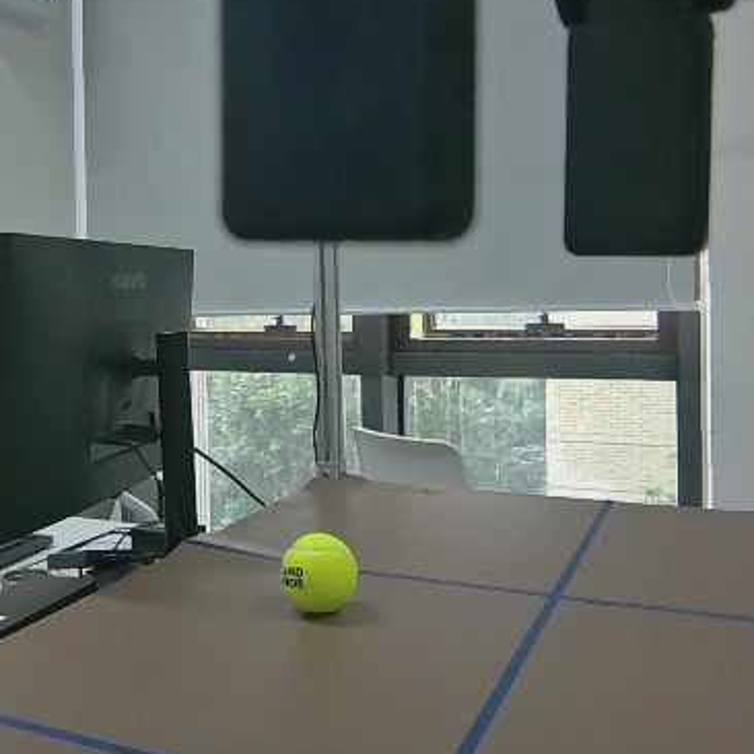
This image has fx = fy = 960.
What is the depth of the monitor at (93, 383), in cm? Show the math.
Real size ≈ 31.2 cm
Edges: (91, 505), (97, 242)
Size in pixels = sqrt((97 - 91)^2 + (505 - 242)^2) = 263 px
Distance from the camera = focal length * real size / size in pixels = 960 * 31.2 / 263 = 113.9 cm
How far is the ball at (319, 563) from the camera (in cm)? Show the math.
Real size ≈ 7.0 cm
Edges: (319, 532), (319, 612)
Size in pixels = 612 - 532 = 80 px
Distance from the camera = focal length * real size / size in pixels = 960 * 7.0 / 80 = 84.0 cm
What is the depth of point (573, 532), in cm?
108.3
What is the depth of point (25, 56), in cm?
272.2
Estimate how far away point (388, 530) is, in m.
1.107
